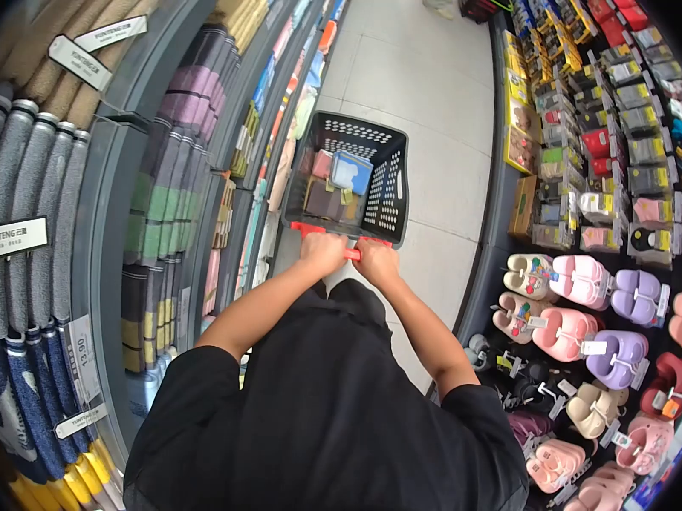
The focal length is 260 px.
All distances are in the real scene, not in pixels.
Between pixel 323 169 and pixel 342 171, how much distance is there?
118 mm

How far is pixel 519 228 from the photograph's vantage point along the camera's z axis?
143.6 centimetres

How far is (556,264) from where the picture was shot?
2.995 feet

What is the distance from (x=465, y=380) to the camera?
0.385 metres

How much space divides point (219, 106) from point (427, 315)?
0.556 meters

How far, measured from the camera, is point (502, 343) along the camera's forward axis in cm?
134.2

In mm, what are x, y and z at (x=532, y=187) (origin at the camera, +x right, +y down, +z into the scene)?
(1288, -463, 1372)

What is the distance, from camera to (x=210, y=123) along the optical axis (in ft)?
1.266

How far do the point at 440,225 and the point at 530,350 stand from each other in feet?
3.238

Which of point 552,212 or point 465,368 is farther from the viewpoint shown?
point 552,212

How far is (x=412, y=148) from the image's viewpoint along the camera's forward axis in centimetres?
156.0

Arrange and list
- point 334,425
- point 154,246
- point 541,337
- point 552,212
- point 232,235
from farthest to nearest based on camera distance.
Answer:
point 552,212
point 541,337
point 232,235
point 154,246
point 334,425

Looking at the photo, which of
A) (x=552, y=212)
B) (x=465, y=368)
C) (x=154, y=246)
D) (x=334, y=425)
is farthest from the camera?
(x=552, y=212)

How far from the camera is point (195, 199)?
15.12 inches

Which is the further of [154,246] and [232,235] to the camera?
[232,235]

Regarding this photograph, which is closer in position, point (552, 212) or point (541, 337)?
point (541, 337)

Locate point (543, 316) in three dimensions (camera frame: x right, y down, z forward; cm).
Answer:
(99.5, 29.0, 97.0)

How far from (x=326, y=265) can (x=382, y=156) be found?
0.875 meters

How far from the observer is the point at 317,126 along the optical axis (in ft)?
3.282

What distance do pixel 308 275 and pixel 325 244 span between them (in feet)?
0.251

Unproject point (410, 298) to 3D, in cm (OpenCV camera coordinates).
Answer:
(13.6, 8.3, 49.3)

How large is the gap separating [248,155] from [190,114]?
1.225 ft

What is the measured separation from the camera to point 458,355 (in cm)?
40.7
